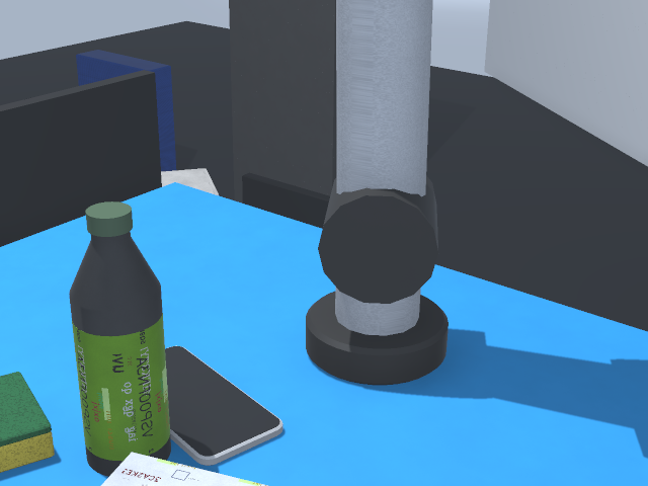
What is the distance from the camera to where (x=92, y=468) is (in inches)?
27.66

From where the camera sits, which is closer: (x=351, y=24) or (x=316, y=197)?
(x=351, y=24)

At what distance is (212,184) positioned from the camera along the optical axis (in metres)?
2.298

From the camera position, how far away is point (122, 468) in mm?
606

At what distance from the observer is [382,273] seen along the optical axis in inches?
30.56

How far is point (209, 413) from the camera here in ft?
2.478

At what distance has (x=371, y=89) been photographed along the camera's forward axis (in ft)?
2.401

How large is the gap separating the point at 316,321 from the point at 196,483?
0.876ft

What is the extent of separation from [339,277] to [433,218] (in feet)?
0.295

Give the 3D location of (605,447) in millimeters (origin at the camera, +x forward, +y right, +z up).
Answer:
(735, 214, -155)

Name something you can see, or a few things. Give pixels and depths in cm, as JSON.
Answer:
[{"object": "phone", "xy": [212, 411], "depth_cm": 75.8}, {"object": "bottle", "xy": [118, 344], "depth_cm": 65.0}]

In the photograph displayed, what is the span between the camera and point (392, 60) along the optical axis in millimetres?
722

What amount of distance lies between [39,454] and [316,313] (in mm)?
264

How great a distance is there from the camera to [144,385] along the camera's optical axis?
671 millimetres

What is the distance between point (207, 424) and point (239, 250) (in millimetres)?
340

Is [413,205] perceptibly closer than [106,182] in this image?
Yes

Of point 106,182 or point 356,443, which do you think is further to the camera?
point 106,182

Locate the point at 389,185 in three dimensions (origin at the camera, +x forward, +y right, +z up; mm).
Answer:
(762, 51, 45)
